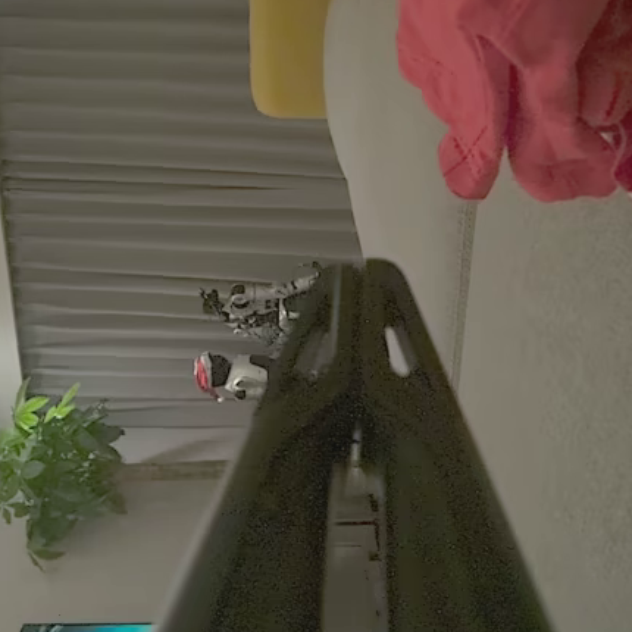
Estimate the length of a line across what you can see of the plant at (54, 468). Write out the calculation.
Real size ≈ 66.6 cm
Edge pixels: (13, 410), (89, 517)
Apparent size = √((89 - 13)² + (517 - 410)²) = 131 px
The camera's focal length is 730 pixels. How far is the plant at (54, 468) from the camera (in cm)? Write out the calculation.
Distance = focal length · real size / apparent size = 730 · 66.6 / 131 = 371.1 cm
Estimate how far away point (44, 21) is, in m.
3.739
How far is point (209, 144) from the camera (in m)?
3.990
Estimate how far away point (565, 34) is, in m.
0.141
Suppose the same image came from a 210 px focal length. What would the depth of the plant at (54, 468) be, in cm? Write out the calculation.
Distance = focal length · real size / apparent size = 210 · 66.6 / 131 = 106.8 cm
